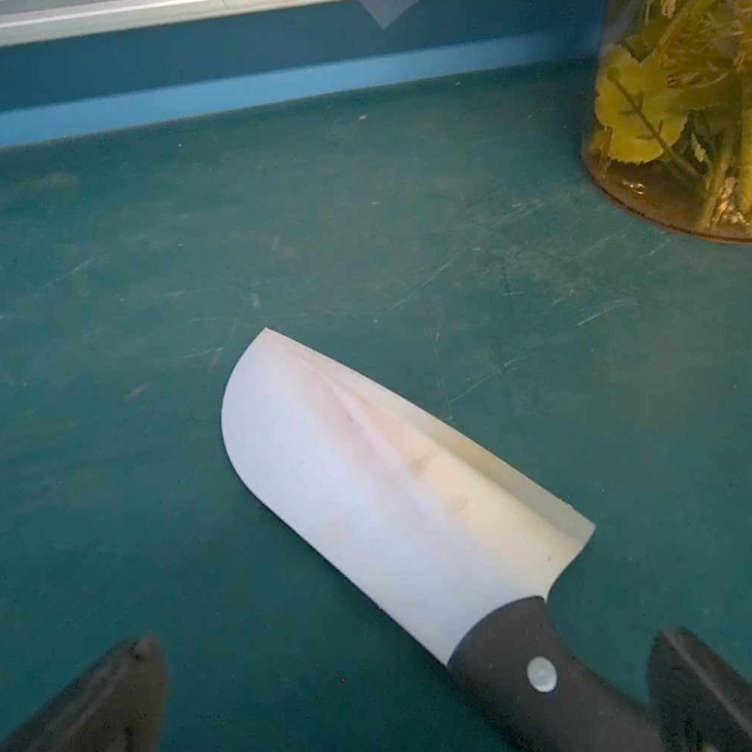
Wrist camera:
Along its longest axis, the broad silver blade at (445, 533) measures 129 mm.
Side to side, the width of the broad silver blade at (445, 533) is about 57 mm.
